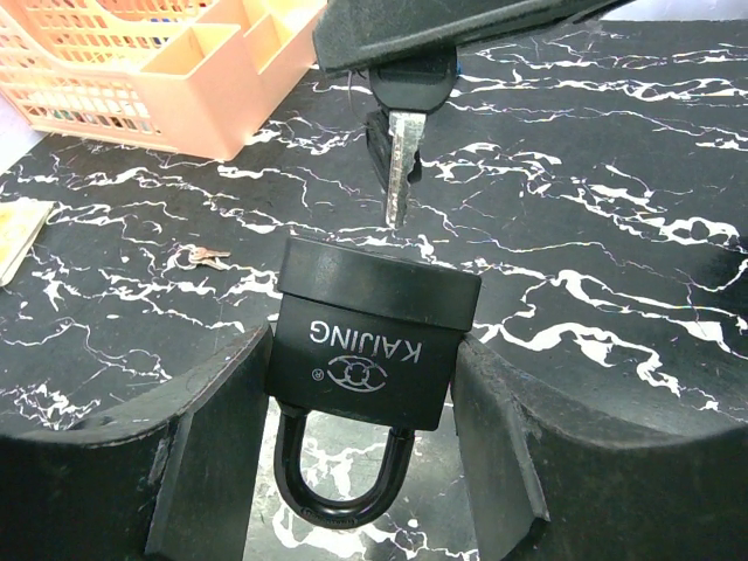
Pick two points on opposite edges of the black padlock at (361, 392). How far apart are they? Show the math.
True size ≈ 4.9 cm
Opposite edges: (268, 372), (441, 409)
Size in the image = sqrt((441 - 268)^2 + (409 - 372)^2) = 177 px
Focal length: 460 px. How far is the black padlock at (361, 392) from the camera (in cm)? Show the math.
Distance from the camera = focal length * true size / size in the image = 460 * 4.9 / 177 = 12.7 cm
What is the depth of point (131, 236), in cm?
40.5
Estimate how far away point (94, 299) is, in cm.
36.7
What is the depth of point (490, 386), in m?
0.096
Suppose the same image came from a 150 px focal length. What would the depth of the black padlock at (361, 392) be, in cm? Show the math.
Distance from the camera = focal length * true size / size in the image = 150 * 4.9 / 177 = 4.2 cm
